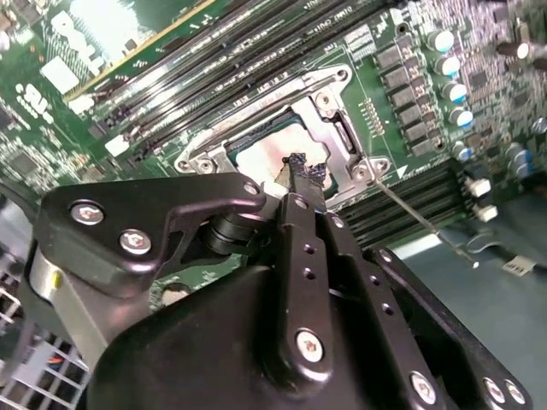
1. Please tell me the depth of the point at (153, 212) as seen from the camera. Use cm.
approximately 8.1 cm
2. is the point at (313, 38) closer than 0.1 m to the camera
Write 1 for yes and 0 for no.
0
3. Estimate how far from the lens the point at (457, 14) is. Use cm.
approximately 14.9 cm
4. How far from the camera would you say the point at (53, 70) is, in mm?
approximately 156 mm
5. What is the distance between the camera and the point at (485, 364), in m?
approximately 0.084 m
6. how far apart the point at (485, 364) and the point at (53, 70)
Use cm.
approximately 20.0 cm
